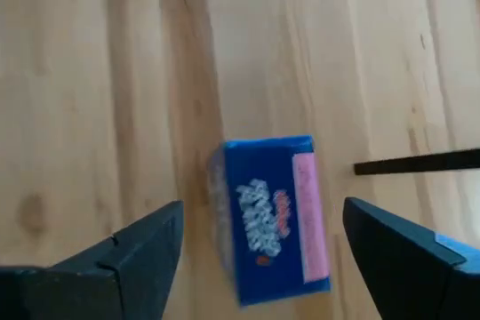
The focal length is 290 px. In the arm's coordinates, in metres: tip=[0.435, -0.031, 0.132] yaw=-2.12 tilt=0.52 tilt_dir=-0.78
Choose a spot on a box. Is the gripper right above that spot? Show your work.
Box: pixel (262, 170)
Going straight down, the gripper lands at: (259, 209)
Offset right in the picture ~ 0.001 m
Offset up in the picture ~ 0.016 m
Picture right, in the arm's axes = (cos(yaw), sin(yaw)) = (cos(-2.12), sin(-2.12)) = (-0.522, -0.853)
Picture up, in the arm's axes = (-sin(yaw), cos(yaw)) = (0.853, -0.522)
Move = offset right * picture right + offset up * picture up = 0.001 * (-0.522, -0.853) + 0.016 * (0.853, -0.522) = (0.013, -0.009) m
Goal = tip + move = (0.435, -0.031) + (0.013, -0.009) = (0.448, -0.040) m
Length of the move = sqrt(0.013**2 + (-0.009)**2) = 0.016 m
Lined up (within 0.02 m)? 0.016 < 0.02, so yes
